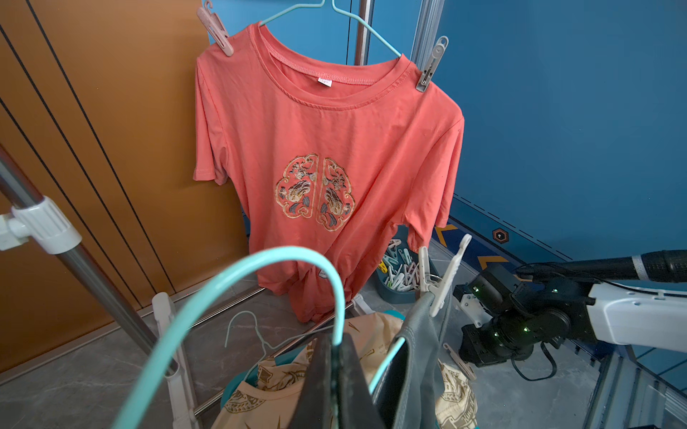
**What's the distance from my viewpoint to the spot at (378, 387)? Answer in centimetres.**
Roughly 9.5 centimetres.

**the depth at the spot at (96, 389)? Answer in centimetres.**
Roughly 45.1 centimetres.

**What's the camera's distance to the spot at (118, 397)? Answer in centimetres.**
Depth: 44.4 centimetres.

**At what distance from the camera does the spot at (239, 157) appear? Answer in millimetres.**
435 millimetres, roughly.

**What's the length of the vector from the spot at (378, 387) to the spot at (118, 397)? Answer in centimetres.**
Roughly 60.4 centimetres.

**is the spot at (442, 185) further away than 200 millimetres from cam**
yes

